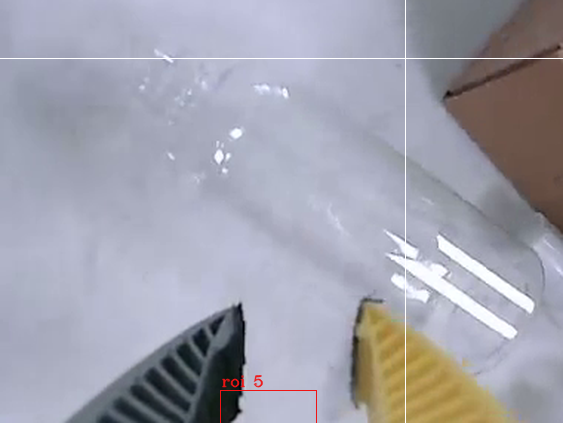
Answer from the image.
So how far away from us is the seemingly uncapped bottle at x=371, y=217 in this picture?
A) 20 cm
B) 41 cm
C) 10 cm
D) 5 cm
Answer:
A) 20 cm
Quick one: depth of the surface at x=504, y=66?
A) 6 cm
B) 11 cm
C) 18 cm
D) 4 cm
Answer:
C) 18 cm
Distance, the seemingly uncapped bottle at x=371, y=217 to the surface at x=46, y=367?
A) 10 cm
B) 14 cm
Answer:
A) 10 cm
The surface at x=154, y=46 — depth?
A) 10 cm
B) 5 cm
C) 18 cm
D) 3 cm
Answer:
C) 18 cm
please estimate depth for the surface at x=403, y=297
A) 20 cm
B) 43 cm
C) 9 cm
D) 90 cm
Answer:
A) 20 cm
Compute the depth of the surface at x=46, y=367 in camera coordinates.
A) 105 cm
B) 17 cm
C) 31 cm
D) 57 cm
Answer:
B) 17 cm
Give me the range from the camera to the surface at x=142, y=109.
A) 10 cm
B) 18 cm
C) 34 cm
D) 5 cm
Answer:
B) 18 cm
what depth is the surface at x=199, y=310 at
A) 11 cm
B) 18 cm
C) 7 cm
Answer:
B) 18 cm
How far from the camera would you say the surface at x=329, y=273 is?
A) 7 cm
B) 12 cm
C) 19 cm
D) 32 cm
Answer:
C) 19 cm
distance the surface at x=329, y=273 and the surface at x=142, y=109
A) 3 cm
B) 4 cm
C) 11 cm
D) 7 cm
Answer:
D) 7 cm
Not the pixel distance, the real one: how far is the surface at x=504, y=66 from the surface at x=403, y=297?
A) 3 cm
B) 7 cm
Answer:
B) 7 cm
